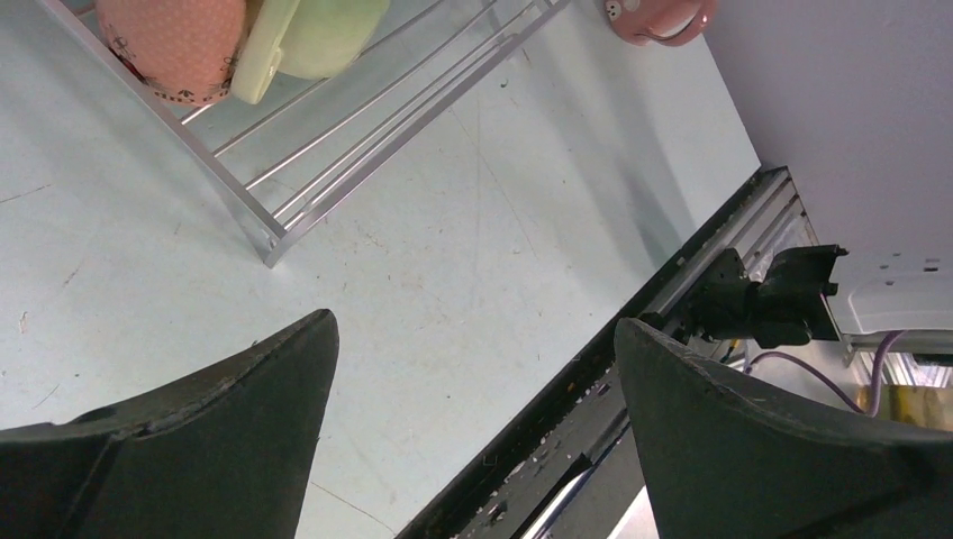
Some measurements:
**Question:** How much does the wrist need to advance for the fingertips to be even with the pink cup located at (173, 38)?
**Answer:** 144 millimetres more.

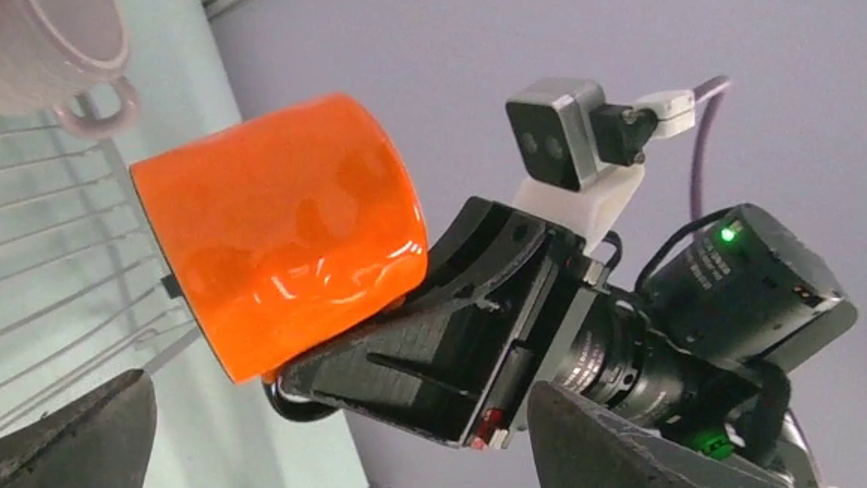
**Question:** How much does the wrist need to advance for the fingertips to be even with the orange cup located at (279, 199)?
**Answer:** 81 millimetres more.

